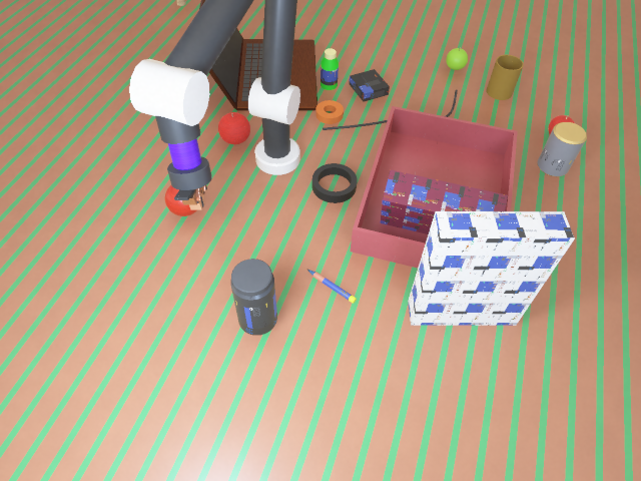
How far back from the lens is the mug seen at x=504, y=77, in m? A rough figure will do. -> 1.4
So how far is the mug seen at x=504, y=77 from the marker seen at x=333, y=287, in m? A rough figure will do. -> 0.8
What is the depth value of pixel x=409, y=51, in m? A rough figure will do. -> 1.5
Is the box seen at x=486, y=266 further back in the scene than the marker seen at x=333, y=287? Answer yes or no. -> No
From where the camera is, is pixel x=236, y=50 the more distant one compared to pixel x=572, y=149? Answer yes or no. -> Yes
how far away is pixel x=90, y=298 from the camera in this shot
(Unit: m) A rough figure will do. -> 1.0
